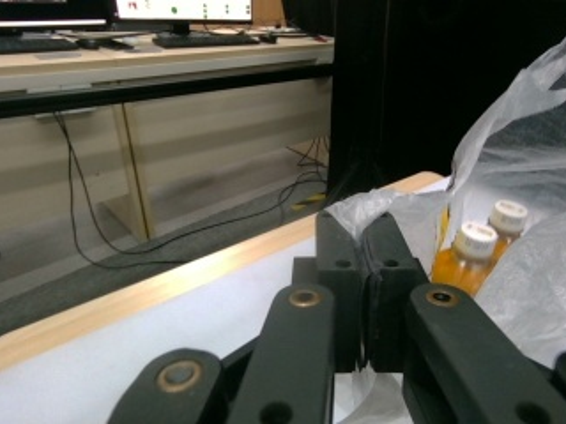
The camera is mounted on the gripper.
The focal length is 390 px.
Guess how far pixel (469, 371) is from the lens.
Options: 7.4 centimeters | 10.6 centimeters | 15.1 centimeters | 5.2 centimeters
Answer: 5.2 centimeters
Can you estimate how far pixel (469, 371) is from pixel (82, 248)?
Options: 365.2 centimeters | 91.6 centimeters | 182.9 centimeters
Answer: 182.9 centimeters
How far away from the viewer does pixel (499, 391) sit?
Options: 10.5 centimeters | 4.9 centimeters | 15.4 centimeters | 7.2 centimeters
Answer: 4.9 centimeters
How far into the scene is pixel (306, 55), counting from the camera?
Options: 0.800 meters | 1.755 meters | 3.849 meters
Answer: 1.755 meters
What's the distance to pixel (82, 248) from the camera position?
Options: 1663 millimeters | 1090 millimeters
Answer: 1663 millimeters
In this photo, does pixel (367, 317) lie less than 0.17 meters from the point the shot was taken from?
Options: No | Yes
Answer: Yes
